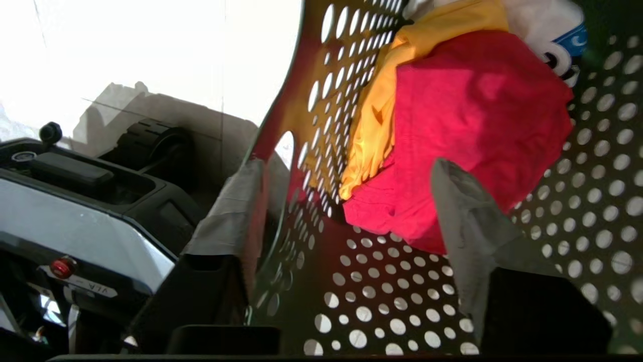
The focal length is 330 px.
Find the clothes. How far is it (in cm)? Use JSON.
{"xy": [452, 125], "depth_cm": 32.8}
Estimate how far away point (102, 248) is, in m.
0.38
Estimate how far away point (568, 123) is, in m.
0.33
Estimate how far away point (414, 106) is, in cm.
32.6
